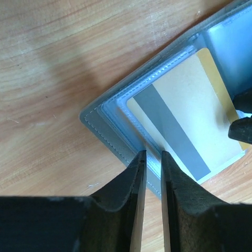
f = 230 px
What forward advance puts the fingertips level with the tan card located at [181, 121], in inches?

0.4 inches

How big is the sideways gap from the hand to the tan card located at [181, 121], and which way, in inches?

0.7 inches right

